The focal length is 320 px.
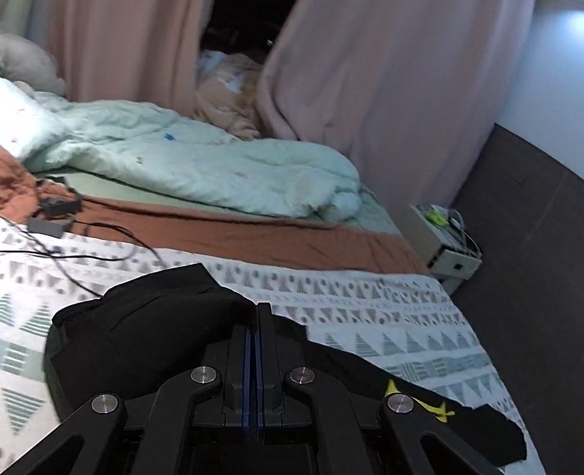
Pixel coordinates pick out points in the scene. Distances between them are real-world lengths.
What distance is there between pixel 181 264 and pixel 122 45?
40.98 inches

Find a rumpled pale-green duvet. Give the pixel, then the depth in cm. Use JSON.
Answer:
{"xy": [206, 165], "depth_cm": 100.5}

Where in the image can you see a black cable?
(41, 250)

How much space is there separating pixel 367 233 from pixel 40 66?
141.2 centimetres

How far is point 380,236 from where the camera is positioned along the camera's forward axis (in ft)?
3.906

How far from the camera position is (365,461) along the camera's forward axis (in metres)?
0.054

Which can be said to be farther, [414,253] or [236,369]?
[414,253]

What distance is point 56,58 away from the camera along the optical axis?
0.936 m

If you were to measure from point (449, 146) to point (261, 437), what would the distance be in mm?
1887

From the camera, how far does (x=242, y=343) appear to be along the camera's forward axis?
0.101 metres

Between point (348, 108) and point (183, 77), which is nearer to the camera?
point (183, 77)

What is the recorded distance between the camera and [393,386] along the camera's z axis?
0.601 meters

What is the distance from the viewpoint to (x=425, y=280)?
3.362 feet

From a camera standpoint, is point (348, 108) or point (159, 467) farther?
point (348, 108)

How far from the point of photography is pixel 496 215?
66.38 inches

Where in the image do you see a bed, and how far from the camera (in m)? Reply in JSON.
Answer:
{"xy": [381, 217], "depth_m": 1.386}

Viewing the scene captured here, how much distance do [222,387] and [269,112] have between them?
4.458ft

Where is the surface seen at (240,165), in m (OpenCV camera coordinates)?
(-0.181, -0.254, 1.099)

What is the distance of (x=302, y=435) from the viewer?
0.070m

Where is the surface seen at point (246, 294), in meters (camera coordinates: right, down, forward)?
(-0.095, 0.122, 0.664)
